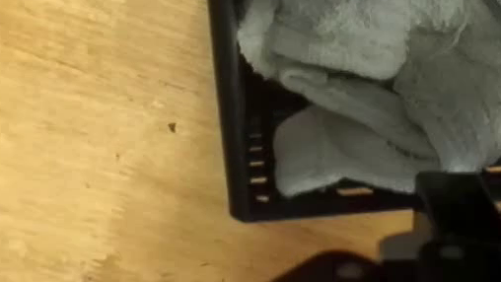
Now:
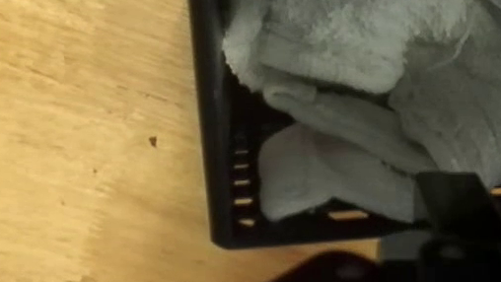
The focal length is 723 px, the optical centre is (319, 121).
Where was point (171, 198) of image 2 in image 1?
[189, 181]
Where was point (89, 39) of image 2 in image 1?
[110, 32]
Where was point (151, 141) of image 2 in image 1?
[170, 127]
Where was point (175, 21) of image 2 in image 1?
[191, 13]
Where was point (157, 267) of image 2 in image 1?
[177, 246]
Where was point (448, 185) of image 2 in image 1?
on the gripper
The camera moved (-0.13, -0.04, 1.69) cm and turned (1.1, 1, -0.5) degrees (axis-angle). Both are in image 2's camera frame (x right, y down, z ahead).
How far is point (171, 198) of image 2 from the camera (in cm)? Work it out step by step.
Match in image 1: (189, 181)
Lens distortion: small
Without the rotation = (189, 181) rotated by (-1.1, -1, 0.5) degrees = (175, 194)
Disparity in x = 175 - 171 = 4 px, too small to triangulate
Estimated depth ≈ 31.6 cm
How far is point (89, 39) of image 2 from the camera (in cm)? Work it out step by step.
Match in image 1: (110, 32)
Lens distortion: small
Without the rotation = (110, 32) rotated by (-1.1, -1, 0.5) degrees = (97, 44)
Disparity in x = 97 - 89 = 8 px, too small to triangulate
Estimated depth ≈ 29.7 cm
